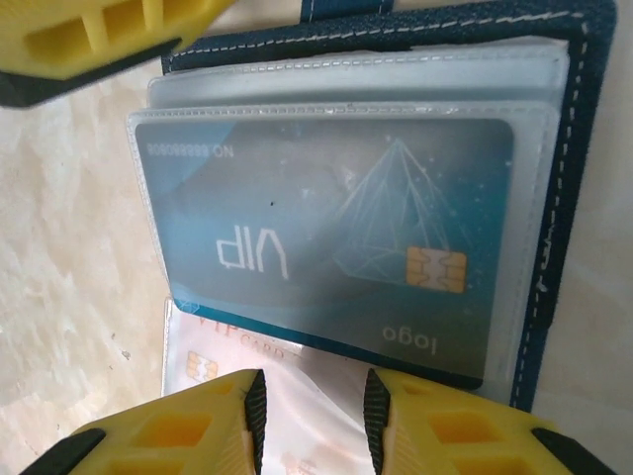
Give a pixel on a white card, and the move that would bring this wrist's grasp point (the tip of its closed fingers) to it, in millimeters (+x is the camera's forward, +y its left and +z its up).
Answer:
(223, 358), offset (21, 28, 1)

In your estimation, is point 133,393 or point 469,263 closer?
point 469,263

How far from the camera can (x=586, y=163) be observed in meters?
0.070

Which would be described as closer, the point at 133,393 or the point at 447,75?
the point at 447,75

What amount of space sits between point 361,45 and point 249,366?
3.40 inches

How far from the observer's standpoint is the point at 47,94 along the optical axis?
0.245ft

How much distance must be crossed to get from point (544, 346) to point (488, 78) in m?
0.053

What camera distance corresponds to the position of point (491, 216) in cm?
6.5

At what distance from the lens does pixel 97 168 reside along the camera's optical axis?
144 mm

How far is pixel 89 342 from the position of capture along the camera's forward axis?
16.6 centimetres

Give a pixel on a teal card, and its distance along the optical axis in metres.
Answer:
[326, 237], 0.084 metres

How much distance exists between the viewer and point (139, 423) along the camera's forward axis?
0.065m

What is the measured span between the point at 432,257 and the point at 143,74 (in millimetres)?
109

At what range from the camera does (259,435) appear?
91mm

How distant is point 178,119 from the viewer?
9.0 cm

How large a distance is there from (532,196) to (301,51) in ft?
0.189

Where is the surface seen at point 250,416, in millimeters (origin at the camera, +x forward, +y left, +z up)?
(81, 14, -36)

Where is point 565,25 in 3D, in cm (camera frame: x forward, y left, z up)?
(6.5, -4.2, 3.6)

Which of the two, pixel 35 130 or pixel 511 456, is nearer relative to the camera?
pixel 511 456
